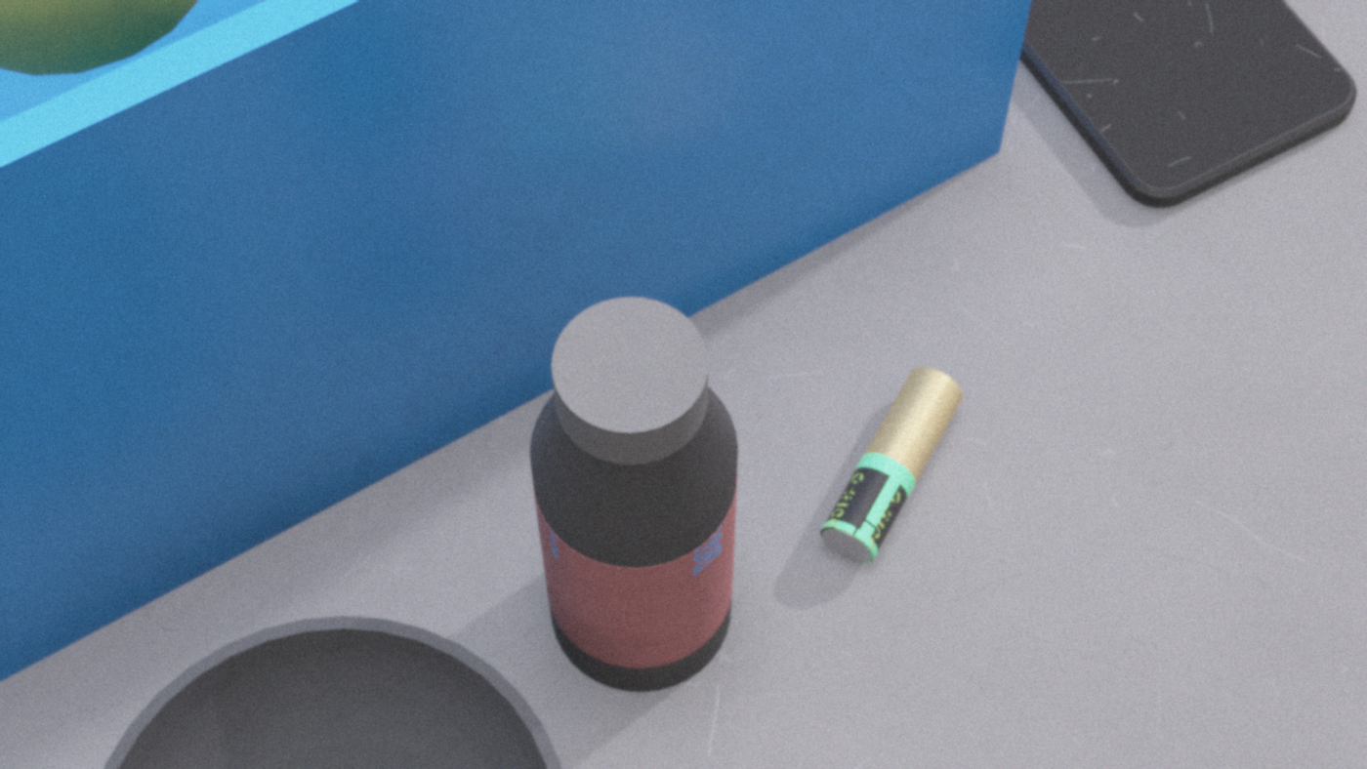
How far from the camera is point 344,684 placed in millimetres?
493

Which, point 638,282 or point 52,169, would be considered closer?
point 52,169

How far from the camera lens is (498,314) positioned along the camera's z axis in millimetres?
510

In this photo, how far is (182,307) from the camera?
1.443 feet

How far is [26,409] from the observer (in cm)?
43.8

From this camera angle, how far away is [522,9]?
0.43 meters

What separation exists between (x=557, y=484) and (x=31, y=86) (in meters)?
0.24

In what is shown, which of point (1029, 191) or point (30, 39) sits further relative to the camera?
point (1029, 191)

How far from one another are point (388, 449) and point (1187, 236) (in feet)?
0.70

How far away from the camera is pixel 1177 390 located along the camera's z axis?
55.2cm

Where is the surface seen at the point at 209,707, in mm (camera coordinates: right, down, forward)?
(-103, 70, 483)

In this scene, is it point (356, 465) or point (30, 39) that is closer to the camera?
point (30, 39)

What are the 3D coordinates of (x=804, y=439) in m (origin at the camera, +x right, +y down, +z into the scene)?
(0.030, 0.014, 0.546)

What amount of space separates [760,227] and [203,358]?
15.2 cm

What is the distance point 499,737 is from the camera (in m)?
0.48

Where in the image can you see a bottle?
(636, 497)

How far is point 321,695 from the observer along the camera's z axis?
19.43 inches
